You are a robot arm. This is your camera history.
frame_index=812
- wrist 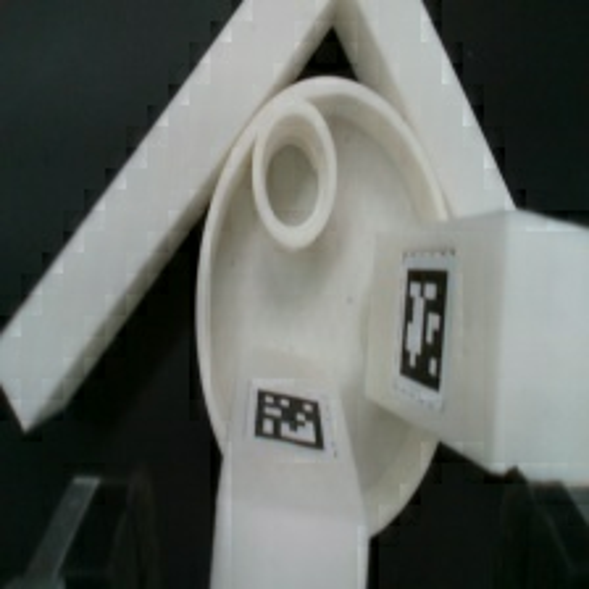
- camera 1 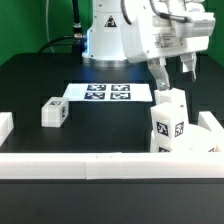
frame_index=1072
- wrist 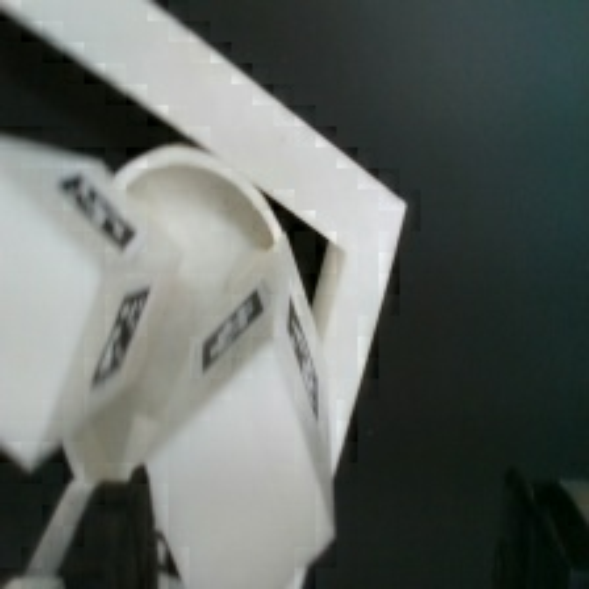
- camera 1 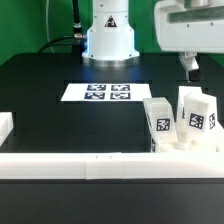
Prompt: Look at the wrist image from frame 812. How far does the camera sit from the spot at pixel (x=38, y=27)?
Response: approximately 17.7 cm

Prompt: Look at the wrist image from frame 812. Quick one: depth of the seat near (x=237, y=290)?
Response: approximately 17.6 cm

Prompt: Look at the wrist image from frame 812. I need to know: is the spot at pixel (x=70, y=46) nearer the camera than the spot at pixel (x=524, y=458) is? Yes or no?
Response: no

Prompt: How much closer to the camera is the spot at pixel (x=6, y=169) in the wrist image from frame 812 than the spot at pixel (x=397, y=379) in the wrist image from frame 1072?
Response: 4.0 cm

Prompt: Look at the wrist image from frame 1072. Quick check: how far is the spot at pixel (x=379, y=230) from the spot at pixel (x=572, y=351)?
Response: approximately 13.5 cm

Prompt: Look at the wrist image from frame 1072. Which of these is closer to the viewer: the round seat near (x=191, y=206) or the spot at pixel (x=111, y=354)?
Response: the spot at pixel (x=111, y=354)

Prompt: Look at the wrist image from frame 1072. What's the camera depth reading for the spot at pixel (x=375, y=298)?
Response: approximately 17.5 cm

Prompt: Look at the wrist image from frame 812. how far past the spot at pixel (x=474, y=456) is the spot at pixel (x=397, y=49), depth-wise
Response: approximately 5.6 cm

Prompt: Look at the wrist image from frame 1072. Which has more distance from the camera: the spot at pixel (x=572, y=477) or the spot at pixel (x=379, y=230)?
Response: the spot at pixel (x=572, y=477)

